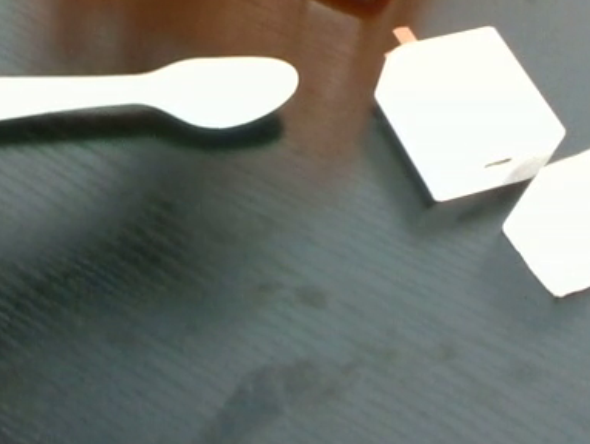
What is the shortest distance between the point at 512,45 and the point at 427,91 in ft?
0.260

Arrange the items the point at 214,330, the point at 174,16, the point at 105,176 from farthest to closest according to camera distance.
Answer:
the point at 174,16 > the point at 105,176 > the point at 214,330

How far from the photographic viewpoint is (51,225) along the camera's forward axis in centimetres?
31.1

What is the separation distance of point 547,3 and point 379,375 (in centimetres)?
20.4

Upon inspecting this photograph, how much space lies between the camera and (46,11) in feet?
1.208

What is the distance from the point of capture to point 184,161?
1.106 ft

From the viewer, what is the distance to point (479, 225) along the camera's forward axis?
0.344m

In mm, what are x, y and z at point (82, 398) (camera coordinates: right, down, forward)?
(-64, 53, 276)

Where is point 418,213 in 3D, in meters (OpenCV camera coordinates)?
(0.044, -0.003, 0.342)

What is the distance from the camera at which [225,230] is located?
1.058ft

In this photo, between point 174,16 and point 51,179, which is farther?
point 174,16

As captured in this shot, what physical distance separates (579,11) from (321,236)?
0.175m

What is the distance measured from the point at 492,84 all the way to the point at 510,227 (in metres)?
0.052

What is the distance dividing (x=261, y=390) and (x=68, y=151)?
0.369ft

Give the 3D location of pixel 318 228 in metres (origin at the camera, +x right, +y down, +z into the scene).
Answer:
(0.008, 0.002, 0.330)

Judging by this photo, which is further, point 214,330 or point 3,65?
point 3,65

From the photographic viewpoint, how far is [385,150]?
0.357 m

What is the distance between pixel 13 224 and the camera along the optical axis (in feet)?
1.011

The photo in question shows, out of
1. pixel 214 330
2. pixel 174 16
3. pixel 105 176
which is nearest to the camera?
pixel 214 330

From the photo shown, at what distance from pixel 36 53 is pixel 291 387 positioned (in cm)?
16.4

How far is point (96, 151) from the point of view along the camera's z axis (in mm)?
332

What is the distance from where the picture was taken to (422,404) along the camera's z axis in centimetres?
29.7
